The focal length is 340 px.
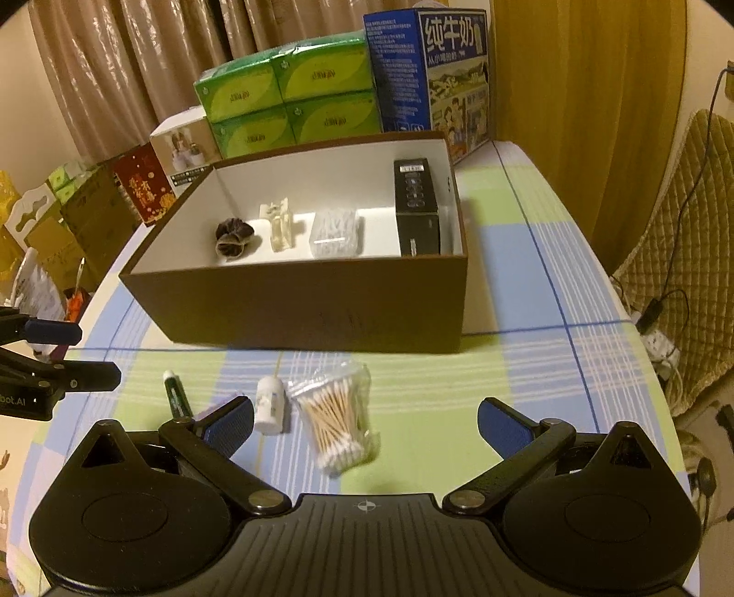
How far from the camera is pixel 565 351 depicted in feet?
0.960

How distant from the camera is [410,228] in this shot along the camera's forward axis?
34.6 cm

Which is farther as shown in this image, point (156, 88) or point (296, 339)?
point (156, 88)

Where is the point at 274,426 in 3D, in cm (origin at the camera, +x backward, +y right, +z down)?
(-27.9, -7.9, 9.4)

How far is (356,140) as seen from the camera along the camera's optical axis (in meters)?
0.400

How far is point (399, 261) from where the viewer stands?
0.768 ft

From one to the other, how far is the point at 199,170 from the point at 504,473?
62.8 centimetres

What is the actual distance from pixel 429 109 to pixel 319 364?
0.379 meters

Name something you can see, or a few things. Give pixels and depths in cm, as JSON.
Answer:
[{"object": "brown box", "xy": [298, 308], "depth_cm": 29.0}, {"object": "blue milk carton", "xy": [431, 78], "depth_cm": 39.0}, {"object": "dark green tube", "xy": [177, 397], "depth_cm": 31.8}, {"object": "small white bottle", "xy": [269, 404], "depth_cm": 28.5}]

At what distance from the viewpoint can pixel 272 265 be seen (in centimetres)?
25.1

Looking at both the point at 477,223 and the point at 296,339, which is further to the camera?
the point at 477,223

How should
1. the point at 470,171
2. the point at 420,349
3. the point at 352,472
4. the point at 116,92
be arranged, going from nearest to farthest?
the point at 352,472 < the point at 420,349 < the point at 470,171 < the point at 116,92

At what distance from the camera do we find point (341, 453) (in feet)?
0.814

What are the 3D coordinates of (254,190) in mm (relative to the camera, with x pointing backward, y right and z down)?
(-473, -167, -191)

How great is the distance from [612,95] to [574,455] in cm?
78.5

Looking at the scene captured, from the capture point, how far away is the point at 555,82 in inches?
18.58

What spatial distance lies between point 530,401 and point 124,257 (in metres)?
0.698

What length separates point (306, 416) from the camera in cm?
29.7
